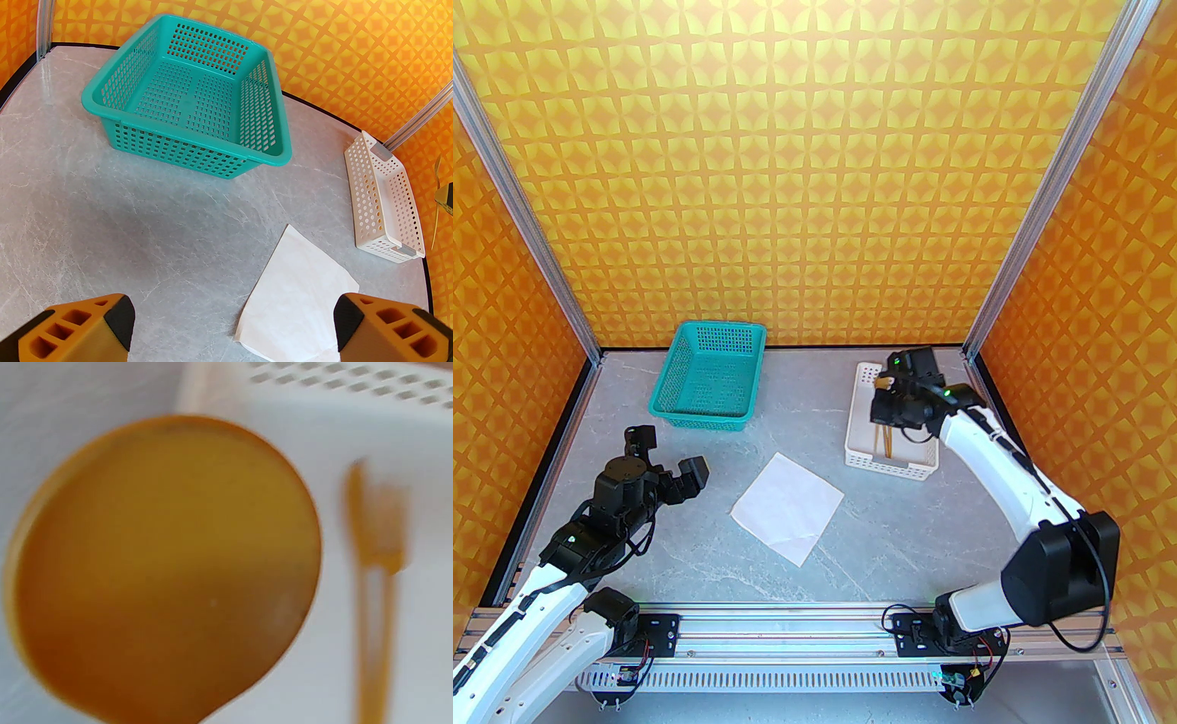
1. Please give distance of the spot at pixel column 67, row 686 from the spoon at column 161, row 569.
2.2 centimeters
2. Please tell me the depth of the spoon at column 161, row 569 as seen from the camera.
7.5 centimeters
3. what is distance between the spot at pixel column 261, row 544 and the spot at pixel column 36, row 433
30.7 centimeters
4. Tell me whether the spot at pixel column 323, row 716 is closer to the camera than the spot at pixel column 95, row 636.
nope
